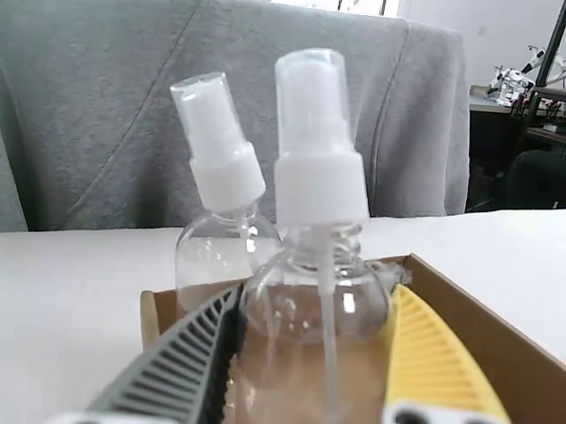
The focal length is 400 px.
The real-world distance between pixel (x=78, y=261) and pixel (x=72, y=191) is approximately 8.5 cm.
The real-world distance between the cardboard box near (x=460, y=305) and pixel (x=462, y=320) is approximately 0.9 cm.
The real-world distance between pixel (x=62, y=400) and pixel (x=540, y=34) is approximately 338.3 cm.
